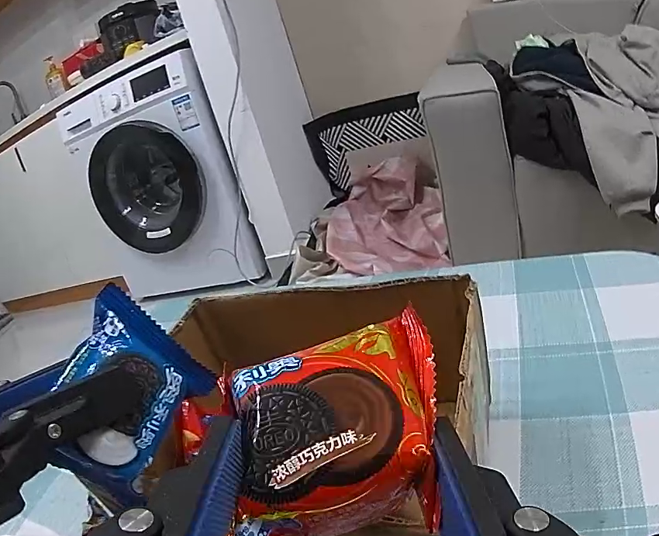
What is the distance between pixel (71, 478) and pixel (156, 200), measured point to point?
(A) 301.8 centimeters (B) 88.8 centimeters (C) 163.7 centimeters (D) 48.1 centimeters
(C) 163.7 centimeters
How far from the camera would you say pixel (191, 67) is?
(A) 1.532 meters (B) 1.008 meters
(A) 1.532 meters
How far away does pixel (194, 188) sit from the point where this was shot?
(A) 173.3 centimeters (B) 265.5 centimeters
(A) 173.3 centimeters
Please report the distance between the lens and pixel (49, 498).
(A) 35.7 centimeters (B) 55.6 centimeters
(A) 35.7 centimeters
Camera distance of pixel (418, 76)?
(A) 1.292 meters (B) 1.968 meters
(B) 1.968 meters
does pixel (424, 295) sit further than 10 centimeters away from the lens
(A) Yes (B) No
(A) Yes
